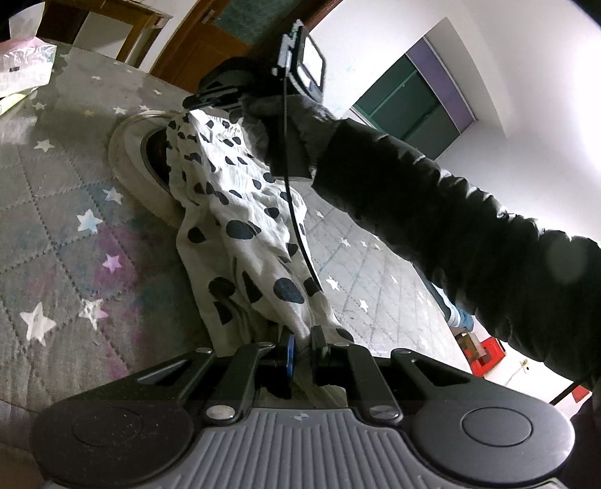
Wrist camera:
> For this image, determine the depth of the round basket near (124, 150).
It's about 25.4 cm away.
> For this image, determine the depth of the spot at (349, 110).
It's about 263.6 cm away.
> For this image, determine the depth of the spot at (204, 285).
It's about 20.5 cm away.
